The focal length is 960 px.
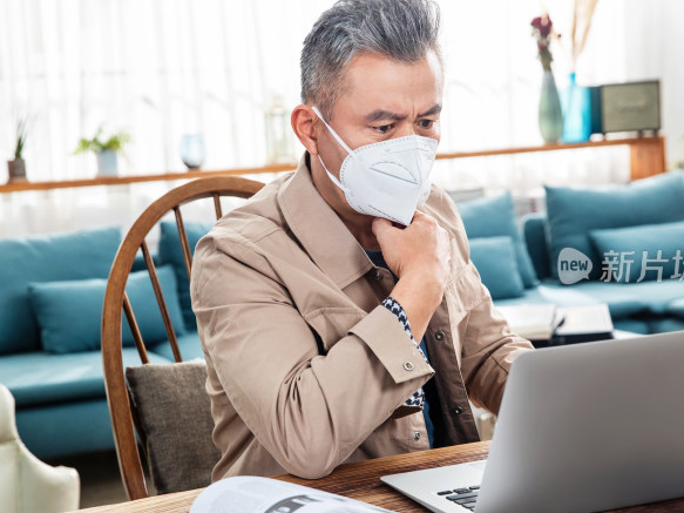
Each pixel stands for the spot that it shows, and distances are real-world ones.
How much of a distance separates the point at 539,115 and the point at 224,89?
60.2 inches

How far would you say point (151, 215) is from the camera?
59.0 inches

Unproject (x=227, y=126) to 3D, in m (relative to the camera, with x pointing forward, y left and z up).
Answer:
(4.39, 0.52, 0.59)

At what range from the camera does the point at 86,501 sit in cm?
301

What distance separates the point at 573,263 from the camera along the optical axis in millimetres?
1032

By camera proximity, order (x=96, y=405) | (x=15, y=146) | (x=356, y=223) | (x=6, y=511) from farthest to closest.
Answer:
(x=15, y=146), (x=96, y=405), (x=6, y=511), (x=356, y=223)

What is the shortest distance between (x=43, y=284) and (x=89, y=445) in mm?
705

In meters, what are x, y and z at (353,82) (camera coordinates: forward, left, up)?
(1.24, -0.02, 0.22)

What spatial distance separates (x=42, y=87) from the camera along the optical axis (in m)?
4.13

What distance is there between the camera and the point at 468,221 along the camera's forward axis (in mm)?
4018

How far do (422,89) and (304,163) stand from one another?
0.73 feet

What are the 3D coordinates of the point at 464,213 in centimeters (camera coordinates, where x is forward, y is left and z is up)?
(404, -51, 18)

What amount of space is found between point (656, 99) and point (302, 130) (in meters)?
3.77

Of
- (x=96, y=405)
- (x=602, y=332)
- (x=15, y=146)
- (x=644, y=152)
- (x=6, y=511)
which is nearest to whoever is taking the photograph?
(x=6, y=511)

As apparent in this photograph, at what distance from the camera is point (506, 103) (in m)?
4.81

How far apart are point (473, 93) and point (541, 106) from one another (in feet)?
1.12

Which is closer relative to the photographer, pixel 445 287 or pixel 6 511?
pixel 445 287

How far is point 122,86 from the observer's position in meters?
4.24

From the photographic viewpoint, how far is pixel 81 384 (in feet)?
10.0

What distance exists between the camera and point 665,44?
5117 millimetres

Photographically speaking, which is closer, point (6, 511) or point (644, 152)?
point (6, 511)

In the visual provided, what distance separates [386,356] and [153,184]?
10.9 ft
